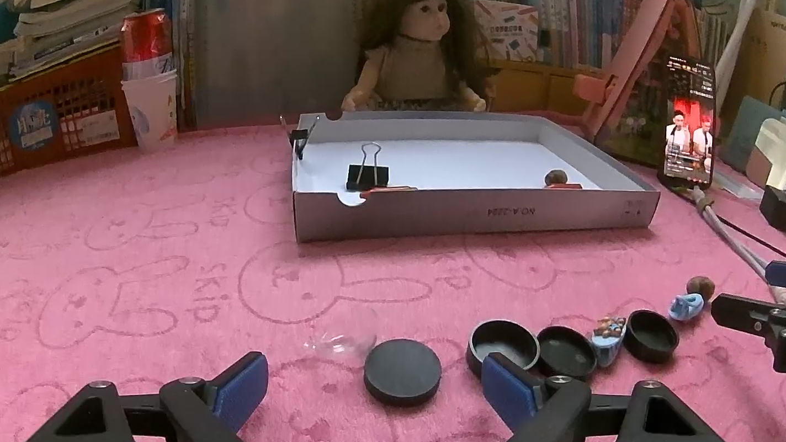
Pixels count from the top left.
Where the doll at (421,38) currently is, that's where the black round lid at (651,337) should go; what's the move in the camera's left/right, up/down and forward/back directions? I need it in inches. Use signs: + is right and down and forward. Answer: -3.9, -12.5, +10.6
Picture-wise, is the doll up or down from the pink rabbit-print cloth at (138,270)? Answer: up
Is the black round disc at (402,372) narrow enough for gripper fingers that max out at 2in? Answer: yes
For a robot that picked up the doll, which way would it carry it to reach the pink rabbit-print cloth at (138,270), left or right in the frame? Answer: left
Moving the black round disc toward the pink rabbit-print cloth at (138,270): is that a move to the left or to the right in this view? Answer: left
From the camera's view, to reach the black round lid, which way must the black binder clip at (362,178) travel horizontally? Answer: right
